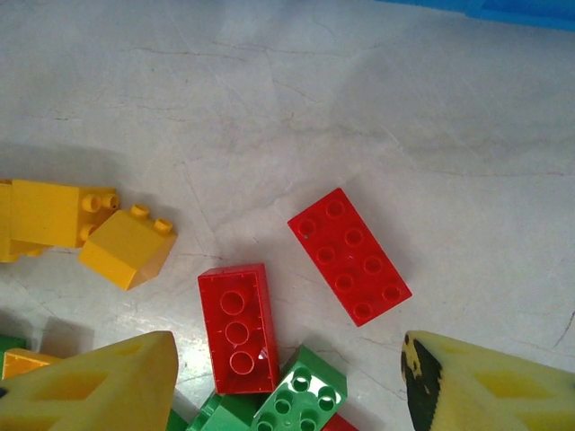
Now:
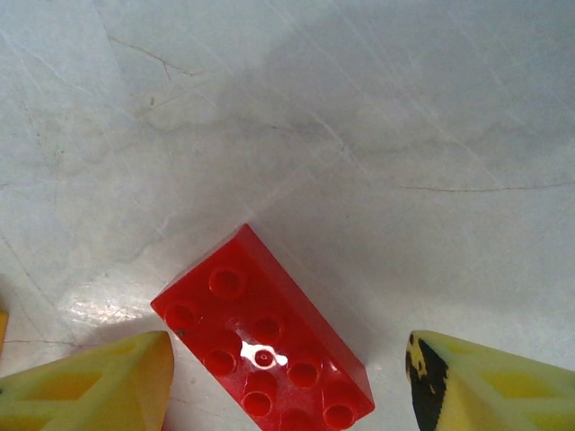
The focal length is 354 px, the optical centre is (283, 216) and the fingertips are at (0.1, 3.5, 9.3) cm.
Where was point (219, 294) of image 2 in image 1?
[330, 215]
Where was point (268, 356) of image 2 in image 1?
[352, 254]
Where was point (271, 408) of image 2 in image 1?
[352, 285]
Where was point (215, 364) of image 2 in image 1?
[322, 256]
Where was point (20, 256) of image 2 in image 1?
[199, 200]
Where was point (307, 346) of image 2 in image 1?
[375, 250]
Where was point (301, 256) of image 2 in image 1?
[370, 209]
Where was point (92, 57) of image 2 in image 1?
[263, 90]
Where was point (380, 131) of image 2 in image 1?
[421, 138]
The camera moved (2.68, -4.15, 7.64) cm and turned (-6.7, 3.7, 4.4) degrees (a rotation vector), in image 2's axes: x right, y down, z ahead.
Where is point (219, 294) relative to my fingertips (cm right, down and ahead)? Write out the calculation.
In image 1: (330, 215)
Lens distortion: small
Corrected for the turn = (330, 215) rotated by (6.7, -3.7, -4.4) degrees = (305, 171)
Shift in y = 171 - 294 = -123 px
Pixels from centre = 171 - 216 = -45 px
Depth = (focal length · move down - pixels from centre · move ahead) / shift = (354 · (-4.15) - (-45) · 7.64) / (-123) = (-1469.1 - (-343.8)) / (-123) = -1125.3 / (-123) = 9.1 cm
Right of the camera = (x - centre x) · depth / focal length = (219 - 283) · 9.1 / 354 = -1.6 cm
Down from the camera = (y - centre y) · depth / focal length = (294 - 216) · 9.1 / 354 = 2.0 cm
Offset = (right, down, depth) - fingertips = (-1.6, 2.0, 9.1) - (0.1, 3.5, 9.3) = (-1.7, -1.5, -0.2) cm
Would the fingertips close on that exact spot? maybe
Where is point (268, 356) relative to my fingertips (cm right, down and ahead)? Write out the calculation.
In image 1: (352, 254)
Lens distortion: small
Corrected for the turn = (352, 254) rotated by (6.7, -3.7, -4.4) degrees = (329, 208)
Shift in y = 208 - 356 = -148 px
Pixels from centre = 208 - 216 = -8 px
Depth = (focal length · move down - pixels from centre · move ahead) / shift = (354 · (-4.15) - (-8) · 7.64) / (-148) = (-1469.1 - (-61.12)) / (-148) = -1407.98 / (-148) = 9.5 cm
Right of the camera = (x - centre x) · depth / focal length = (268 - 283) · 9.5 / 354 = -0.4 cm
Down from the camera = (y - centre y) · depth / focal length = (356 - 216) · 9.5 / 354 = 3.8 cm
Offset = (right, down, depth) - fingertips = (-0.4, 3.8, 9.5) - (0.1, 3.5, 9.3) = (-0.5, 0.3, 0.2) cm
Would the fingertips close on that exact spot? yes
